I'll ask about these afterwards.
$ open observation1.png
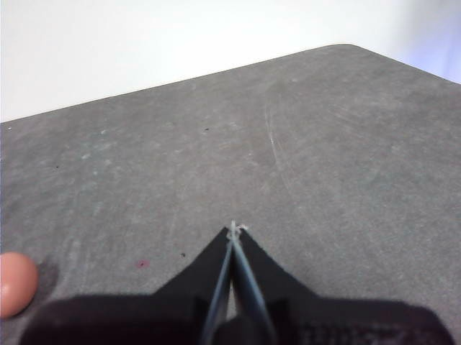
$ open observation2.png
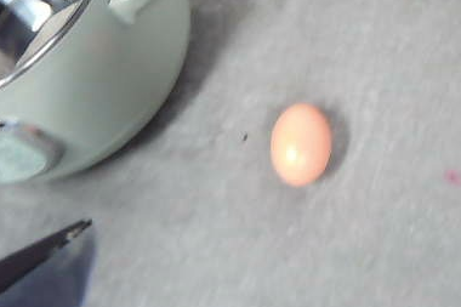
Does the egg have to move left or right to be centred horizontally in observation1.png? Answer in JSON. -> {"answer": "right"}
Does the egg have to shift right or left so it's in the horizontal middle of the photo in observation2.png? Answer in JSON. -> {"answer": "left"}
